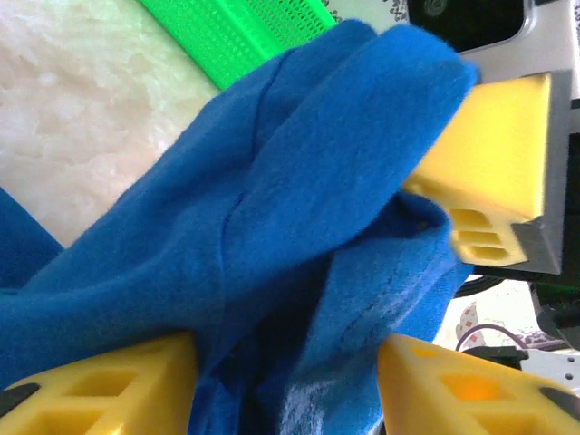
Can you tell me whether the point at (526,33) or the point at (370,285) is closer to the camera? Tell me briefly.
Closer: the point at (370,285)
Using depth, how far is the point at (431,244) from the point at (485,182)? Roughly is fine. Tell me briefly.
roughly 2cm
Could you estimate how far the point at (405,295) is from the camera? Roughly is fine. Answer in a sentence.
I'd say 8cm.
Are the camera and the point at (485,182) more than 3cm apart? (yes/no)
Yes
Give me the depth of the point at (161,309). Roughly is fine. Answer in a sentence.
I'd estimate 8cm.
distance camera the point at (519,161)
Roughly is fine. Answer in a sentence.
I'd estimate 8cm.
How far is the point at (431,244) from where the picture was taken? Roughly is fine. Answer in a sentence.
It's about 8cm away.
